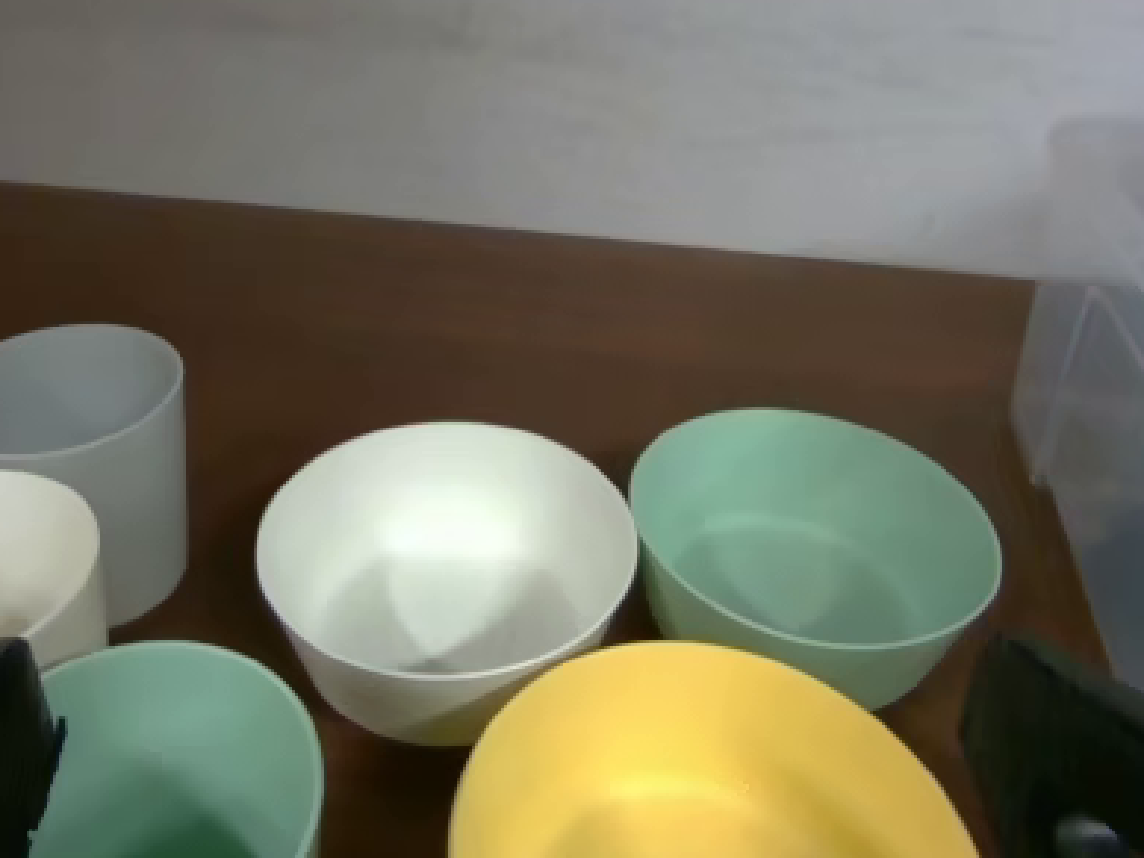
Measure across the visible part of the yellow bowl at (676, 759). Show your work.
True size ≈ 11.0 cm
Edges: (470, 759), (915, 759)
Size in pixels = 915 - 470 = 445 px
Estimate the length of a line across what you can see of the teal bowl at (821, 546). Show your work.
True size ≈ 11.7 cm
Edges: (632, 483), (982, 609)
Size in pixels = √((982 - 632)² + (609 - 483)²) = 372 px
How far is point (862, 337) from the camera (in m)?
0.52
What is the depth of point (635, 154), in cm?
60.1
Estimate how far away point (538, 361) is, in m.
0.49
